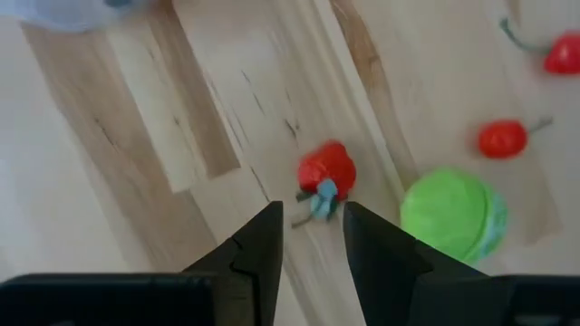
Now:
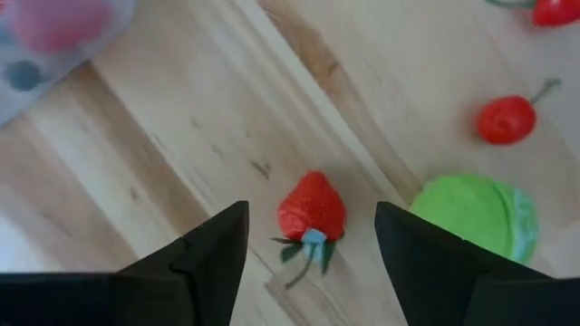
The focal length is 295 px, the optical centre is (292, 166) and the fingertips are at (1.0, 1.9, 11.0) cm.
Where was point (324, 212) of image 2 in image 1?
[339, 171]
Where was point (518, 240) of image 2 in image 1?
[490, 230]
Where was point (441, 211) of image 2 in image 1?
[434, 194]
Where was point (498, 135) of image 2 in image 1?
[493, 149]
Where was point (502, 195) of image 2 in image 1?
[485, 192]
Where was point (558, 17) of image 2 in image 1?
[564, 68]
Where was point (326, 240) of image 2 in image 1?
[335, 195]
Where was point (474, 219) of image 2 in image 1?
[459, 207]
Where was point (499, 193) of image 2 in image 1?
[484, 190]
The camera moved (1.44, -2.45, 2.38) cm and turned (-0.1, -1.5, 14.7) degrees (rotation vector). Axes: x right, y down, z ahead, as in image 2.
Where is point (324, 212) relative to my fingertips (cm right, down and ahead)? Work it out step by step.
Match in image 1: (339, 171)
Lens distortion: small
With the camera's turn undone = (339, 171) rotated by (0.1, 1.5, -14.7) degrees = (347, 157)
Parallax in y = 157 - 212 = -55 px
Pixels from centre = 157 - 166 = -9 px
Depth = (focal length * move down - pixels from centre * move ahead) / parallax = (295 * (-2.45) - (-9) * 2.38) / (-55) = (-722.75 - (-21.42)) / (-55) = -701.33 / (-55) = 12.8 cm
Right of the camera = (x - centre x) * depth / focal length = (324 - 292) * 12.8 / 295 = 1.4 cm
Down from the camera = (y - centre y) * depth / focal length = (212 - 166) * 12.8 / 295 = 2.0 cm
Offset = (right, down, depth) - fingertips = (1.4, 2.0, 12.8) - (1.0, 1.9, 11.0) = (0.4, 0.1, 1.8) cm
Between the fingers? no
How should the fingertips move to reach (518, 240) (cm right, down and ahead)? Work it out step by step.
Match in image 1: (490, 230)
Lens distortion: small
With the camera's turn undone = (490, 230) rotated by (0.1, 1.5, -14.7) degrees = (511, 176)
Parallax in y = 176 - 240 = -64 px
Pixels from centre = 176 - 166 = 10 px
Depth = (focal length * move down - pixels from centre * move ahead) / parallax = (295 * (-2.45) - 10 * 2.38) / (-64) = (-722.75 - 23.8) / (-64) = -746.55 / (-64) = 11.7 cm
Right of the camera ≈ 9.1 cm
Down from the camera ≈ 3.0 cm
Offset = (right, down, depth) - fingertips = (9.1, 3.0, 11.7) - (1.0, 1.9, 11.0) = (8.1, 1.1, 0.7) cm
Between the fingers? no
